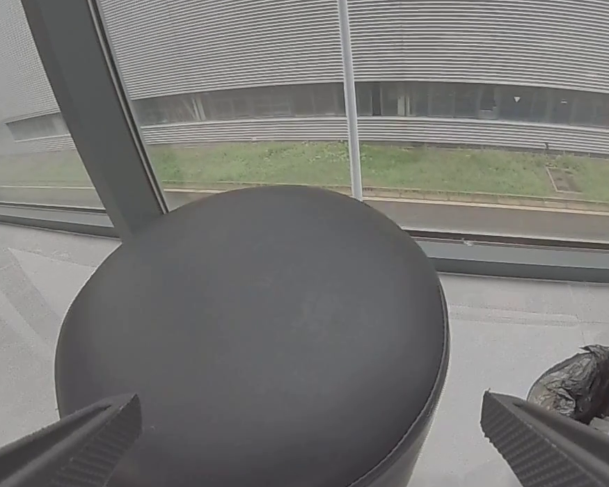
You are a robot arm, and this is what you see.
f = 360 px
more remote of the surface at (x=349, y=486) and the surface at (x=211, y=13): surface at (x=211, y=13)
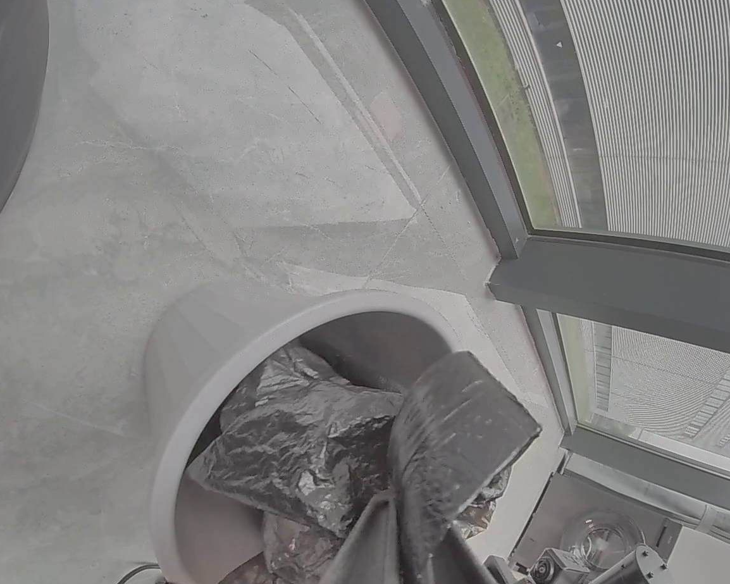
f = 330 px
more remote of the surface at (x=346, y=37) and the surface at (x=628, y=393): surface at (x=628, y=393)
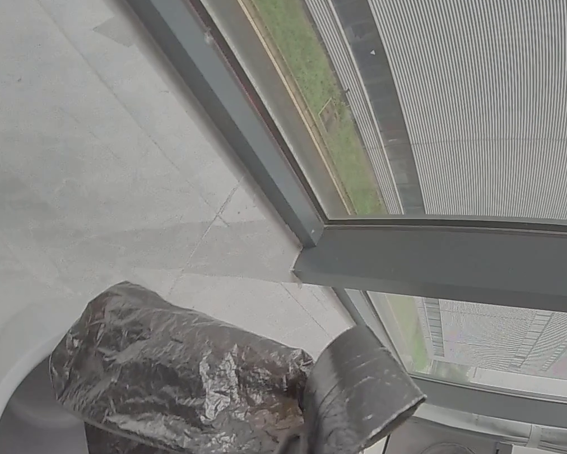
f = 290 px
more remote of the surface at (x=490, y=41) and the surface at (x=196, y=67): surface at (x=196, y=67)
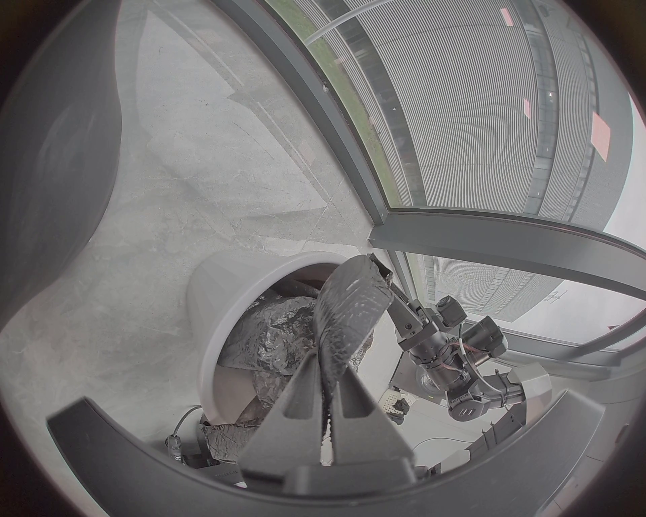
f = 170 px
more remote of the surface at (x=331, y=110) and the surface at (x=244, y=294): surface at (x=331, y=110)
